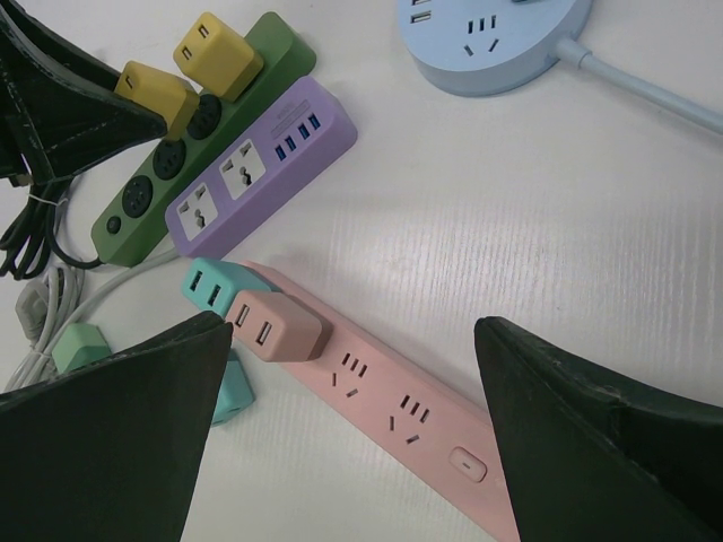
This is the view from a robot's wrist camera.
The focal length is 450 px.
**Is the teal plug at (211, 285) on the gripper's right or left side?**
left

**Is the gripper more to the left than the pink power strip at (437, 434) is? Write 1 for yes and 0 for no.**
1

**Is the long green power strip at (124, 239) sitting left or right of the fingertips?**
left

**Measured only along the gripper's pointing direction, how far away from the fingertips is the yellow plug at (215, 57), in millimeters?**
207

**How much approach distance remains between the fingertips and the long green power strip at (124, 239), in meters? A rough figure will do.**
0.17

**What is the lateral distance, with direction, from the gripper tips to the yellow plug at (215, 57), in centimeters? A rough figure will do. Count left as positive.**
9

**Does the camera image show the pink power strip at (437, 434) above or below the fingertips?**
below

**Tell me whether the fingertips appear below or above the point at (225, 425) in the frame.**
above

